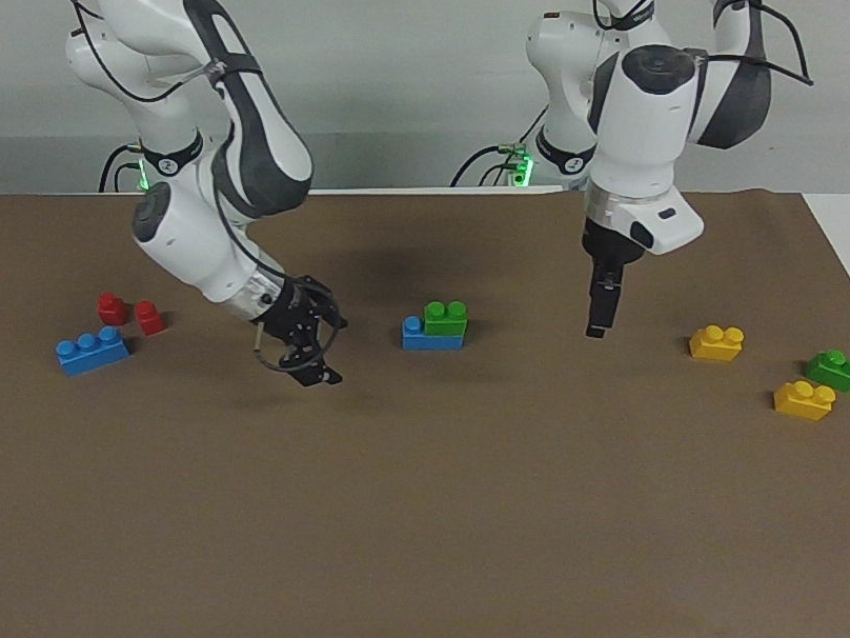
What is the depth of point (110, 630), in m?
0.794
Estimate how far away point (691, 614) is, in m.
0.814
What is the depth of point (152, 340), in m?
1.042
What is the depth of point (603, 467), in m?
0.929
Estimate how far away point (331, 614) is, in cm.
80.9
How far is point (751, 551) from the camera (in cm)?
86.3
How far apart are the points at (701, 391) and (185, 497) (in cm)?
78.8
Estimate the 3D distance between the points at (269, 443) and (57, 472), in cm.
29.8
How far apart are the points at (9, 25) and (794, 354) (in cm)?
184.5
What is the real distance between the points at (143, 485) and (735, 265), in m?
1.052
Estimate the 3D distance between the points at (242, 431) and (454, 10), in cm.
120.4
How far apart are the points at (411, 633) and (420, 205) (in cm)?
74.5
